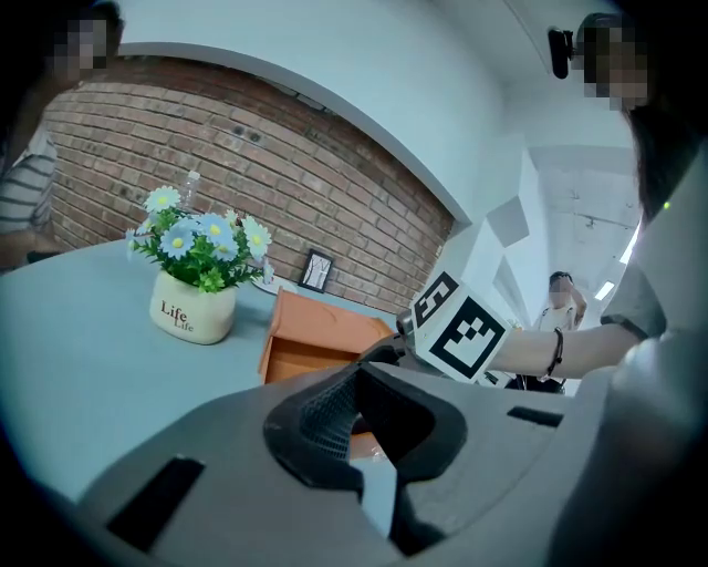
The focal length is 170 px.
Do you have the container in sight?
Yes.

